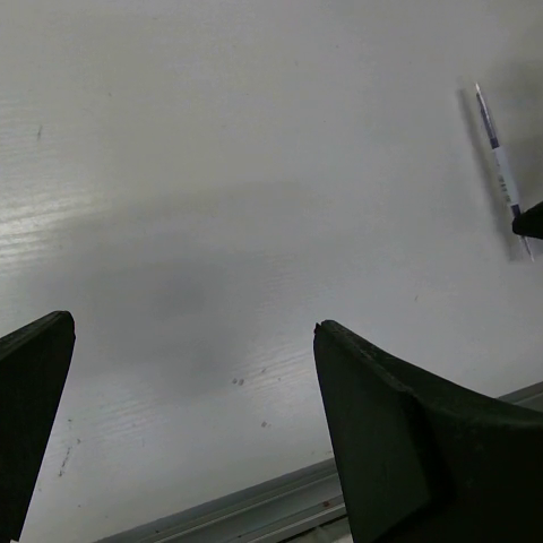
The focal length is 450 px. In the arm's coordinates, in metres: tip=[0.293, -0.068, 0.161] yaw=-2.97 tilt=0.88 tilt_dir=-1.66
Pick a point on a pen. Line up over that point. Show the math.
Pen: at (507, 183)
Going straight down, the gripper lands at: (132, 292)
Gap right in the image ≈ 0.321 m
Gap up in the image ≈ 0.090 m
Image right, in the arm's axes = (cos(yaw), sin(yaw)) = (cos(-2.97), sin(-2.97)) = (-0.985, -0.171)
Image up, in the arm's axes = (-sin(yaw), cos(yaw)) = (0.171, -0.985)
Move = gap right · image right + gap up · image up = 0.321 · (-0.985, -0.171) + 0.090 · (0.171, -0.985) = (-0.301, -0.144) m
New position = tip + move = (0.293, -0.068) + (-0.301, -0.144) = (-0.008, -0.212) m
Distance to move = √((-0.301)² + (-0.144)²) = 0.334 m
Lined up before moving (within 0.02 m)? 0.334 ≥ 0.02, so no
